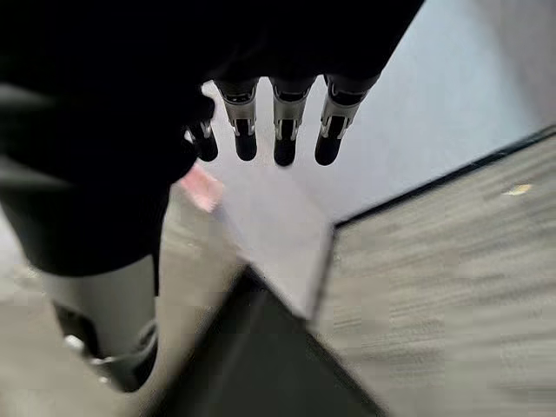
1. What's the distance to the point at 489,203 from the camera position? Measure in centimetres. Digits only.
93.9
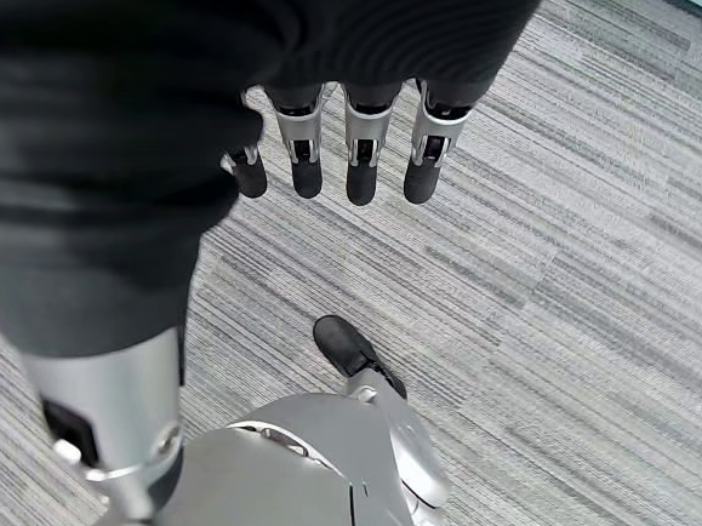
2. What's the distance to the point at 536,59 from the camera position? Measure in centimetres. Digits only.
63.5
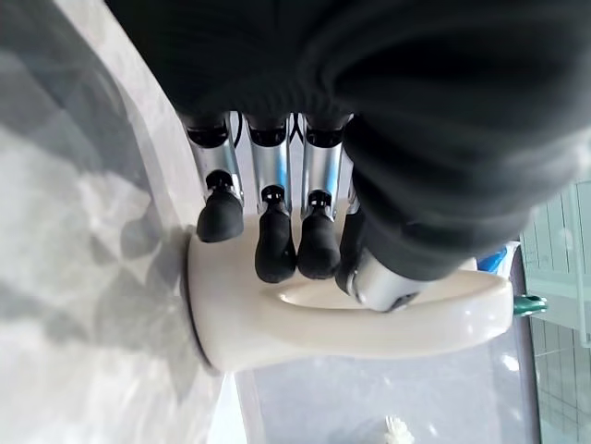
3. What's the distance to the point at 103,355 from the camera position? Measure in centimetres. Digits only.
6.9
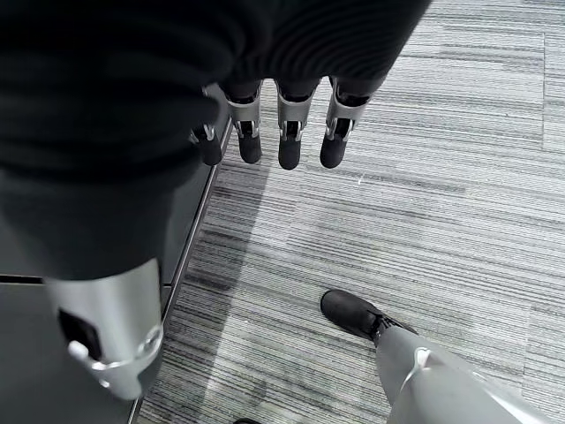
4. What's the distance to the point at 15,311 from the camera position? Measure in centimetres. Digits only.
19.8
